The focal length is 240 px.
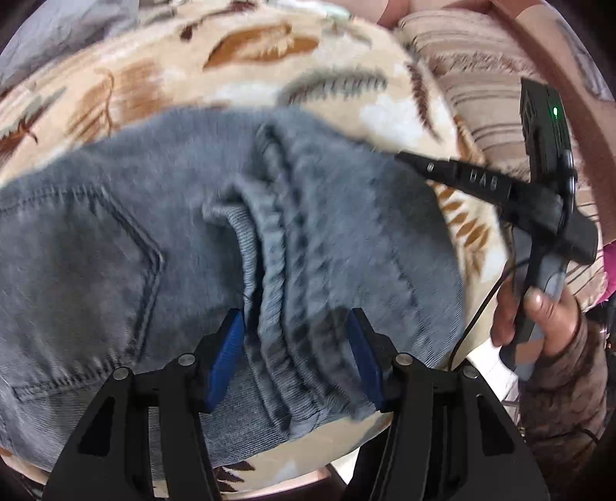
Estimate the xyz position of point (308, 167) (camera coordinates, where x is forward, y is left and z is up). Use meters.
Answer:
(0.117, -0.006, 0.044)

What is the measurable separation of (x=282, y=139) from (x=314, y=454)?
0.217m

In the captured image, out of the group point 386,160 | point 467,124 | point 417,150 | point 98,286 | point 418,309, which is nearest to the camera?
point 98,286

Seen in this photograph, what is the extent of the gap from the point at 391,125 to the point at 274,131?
7.38 inches

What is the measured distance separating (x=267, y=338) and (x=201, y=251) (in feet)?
0.180

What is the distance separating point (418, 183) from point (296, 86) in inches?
6.10

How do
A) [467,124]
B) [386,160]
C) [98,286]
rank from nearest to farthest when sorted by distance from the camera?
[98,286]
[386,160]
[467,124]

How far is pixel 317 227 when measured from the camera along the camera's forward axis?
0.117 metres

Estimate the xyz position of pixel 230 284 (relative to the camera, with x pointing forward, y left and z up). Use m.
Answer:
(0.118, 0.034, -0.016)

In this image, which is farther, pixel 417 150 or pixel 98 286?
pixel 417 150

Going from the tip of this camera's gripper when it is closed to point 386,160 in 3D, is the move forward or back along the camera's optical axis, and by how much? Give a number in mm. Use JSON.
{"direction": "forward", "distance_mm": 27}

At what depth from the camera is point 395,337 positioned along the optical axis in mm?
127

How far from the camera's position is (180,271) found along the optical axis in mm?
111

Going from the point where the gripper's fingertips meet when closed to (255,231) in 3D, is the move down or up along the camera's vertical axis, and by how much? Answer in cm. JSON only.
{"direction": "up", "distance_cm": 4.5}

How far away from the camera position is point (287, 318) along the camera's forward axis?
0.111 m

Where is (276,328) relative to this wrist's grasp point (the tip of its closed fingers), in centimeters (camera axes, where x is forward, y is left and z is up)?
(-1.9, 1.0, -0.2)

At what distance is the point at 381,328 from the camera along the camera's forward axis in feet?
0.414

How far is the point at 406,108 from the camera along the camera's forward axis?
0.847ft

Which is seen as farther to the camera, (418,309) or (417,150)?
(417,150)

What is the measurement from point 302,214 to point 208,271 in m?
0.055

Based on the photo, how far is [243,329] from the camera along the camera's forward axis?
108 mm

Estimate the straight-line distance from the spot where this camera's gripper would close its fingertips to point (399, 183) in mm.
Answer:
116

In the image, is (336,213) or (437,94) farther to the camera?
(437,94)

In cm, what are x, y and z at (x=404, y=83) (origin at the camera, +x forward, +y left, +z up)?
(28.1, -17.2, 27.4)

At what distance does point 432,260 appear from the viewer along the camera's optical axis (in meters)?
0.152

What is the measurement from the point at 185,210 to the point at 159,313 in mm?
55

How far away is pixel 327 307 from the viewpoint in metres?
0.118
